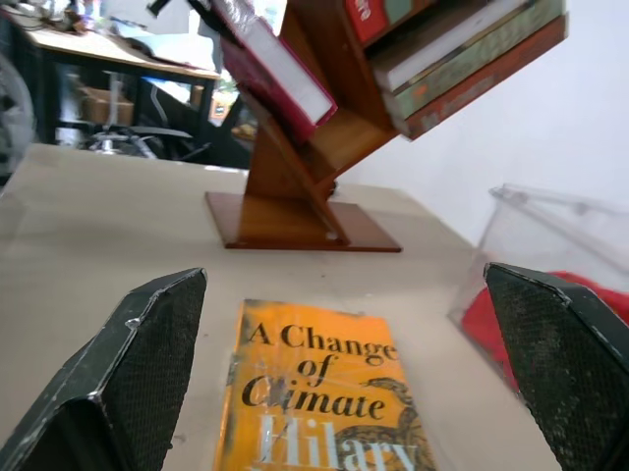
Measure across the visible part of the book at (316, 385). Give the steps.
Real span ≈ 15.1 cm
Opposite edges: (227, 385), (406, 385)
Apparent span = 406 - 227 = 179 px
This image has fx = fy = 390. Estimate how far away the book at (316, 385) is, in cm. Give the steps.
Distance = focal length * real span / apparent span = 390 * 15.1 / 179 = 32.9 cm
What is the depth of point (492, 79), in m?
0.485
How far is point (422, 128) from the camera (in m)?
0.489
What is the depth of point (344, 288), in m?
0.496
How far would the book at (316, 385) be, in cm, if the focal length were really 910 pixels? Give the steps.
Distance = focal length * real span / apparent span = 910 * 15.1 / 179 = 76.8 cm
